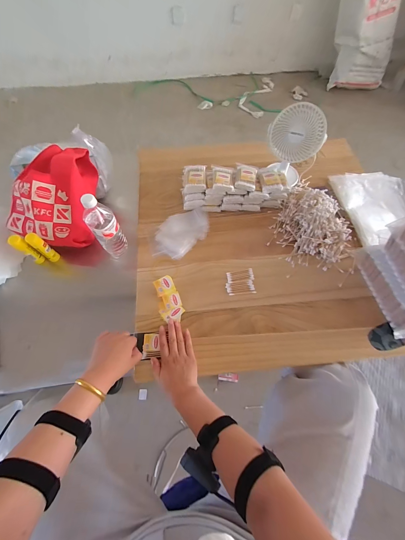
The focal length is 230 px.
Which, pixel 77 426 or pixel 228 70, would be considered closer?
pixel 77 426

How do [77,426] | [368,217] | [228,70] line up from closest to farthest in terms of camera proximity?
[77,426] < [368,217] < [228,70]

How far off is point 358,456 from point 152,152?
967mm

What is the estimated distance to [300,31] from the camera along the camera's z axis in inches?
66.79

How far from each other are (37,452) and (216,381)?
0.74 meters

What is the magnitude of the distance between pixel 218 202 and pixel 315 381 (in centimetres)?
51.6

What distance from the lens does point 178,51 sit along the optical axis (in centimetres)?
167.2

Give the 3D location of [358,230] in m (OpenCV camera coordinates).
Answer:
(0.450, -0.114, 0.666)

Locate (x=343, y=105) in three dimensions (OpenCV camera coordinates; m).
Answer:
(1.013, -1.184, 1.654)

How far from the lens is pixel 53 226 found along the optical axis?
0.62 metres

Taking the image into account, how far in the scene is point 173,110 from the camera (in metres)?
1.68

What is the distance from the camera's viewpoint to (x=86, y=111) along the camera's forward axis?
5.357 ft

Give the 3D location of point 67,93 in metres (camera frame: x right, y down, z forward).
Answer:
(-0.991, -1.295, 1.684)

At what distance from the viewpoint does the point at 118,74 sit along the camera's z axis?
1728 millimetres

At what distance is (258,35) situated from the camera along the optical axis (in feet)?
5.55

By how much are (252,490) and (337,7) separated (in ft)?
8.50

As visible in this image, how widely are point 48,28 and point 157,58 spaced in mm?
708

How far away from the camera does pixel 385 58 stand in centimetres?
172.4

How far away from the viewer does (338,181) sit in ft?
2.42

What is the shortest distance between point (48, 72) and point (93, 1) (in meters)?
0.55

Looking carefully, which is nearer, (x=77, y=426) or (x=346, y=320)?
(x=77, y=426)

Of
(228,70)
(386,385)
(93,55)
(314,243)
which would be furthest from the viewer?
(228,70)

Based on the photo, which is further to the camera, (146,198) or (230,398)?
(230,398)
